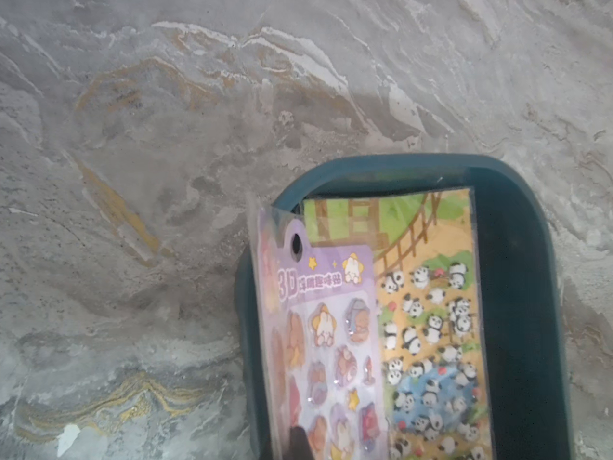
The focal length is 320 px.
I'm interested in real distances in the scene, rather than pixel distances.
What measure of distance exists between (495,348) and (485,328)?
0.011 meters

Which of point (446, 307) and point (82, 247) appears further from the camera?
point (446, 307)

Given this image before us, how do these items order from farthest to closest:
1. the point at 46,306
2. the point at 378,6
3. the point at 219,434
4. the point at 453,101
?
1. the point at 453,101
2. the point at 378,6
3. the point at 219,434
4. the point at 46,306

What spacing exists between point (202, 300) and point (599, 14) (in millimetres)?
438

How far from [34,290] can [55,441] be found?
6.1 cm

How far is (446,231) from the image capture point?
0.167 meters

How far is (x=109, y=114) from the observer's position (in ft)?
0.483

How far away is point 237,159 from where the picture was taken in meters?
0.171

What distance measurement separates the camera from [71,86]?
142 mm

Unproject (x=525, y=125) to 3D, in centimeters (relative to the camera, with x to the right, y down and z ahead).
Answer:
(17.4, -7.7, 28.1)

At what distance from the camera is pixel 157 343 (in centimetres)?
14.5

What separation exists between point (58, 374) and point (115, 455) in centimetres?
4.3

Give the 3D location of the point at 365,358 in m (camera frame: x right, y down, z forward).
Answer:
(0.027, 0.057, 0.149)

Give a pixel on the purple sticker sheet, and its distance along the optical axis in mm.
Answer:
[331, 354], 135 mm

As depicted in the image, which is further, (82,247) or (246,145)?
(246,145)

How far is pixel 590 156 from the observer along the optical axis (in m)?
0.319

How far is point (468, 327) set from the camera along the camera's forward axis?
166mm

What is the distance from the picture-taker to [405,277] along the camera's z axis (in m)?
0.163
